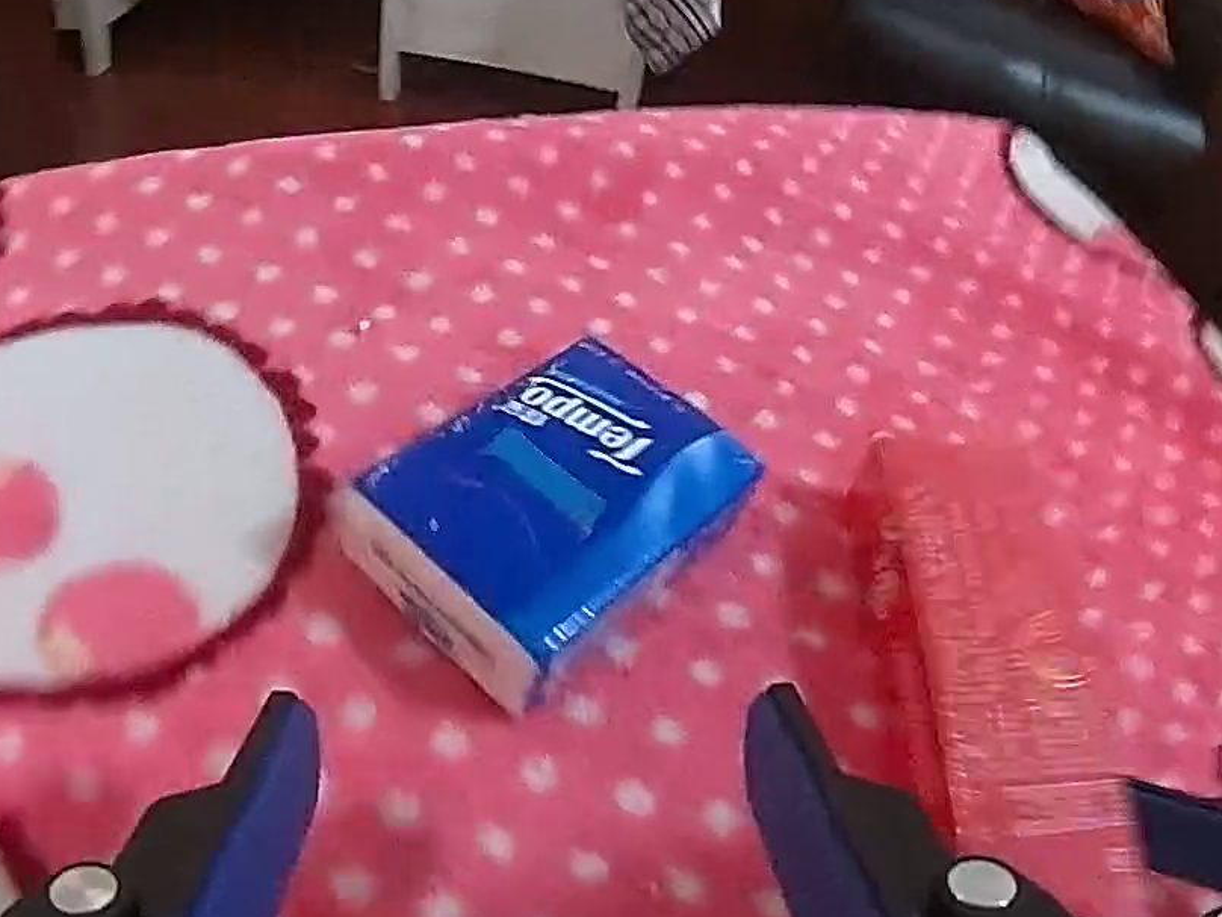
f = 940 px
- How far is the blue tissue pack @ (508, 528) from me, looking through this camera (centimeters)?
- It's about 17.3 centimeters away.
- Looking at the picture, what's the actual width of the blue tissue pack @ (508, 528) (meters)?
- Approximately 0.050 meters.
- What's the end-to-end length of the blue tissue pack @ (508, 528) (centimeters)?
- I'd put the blue tissue pack @ (508, 528) at 7.3 centimeters.
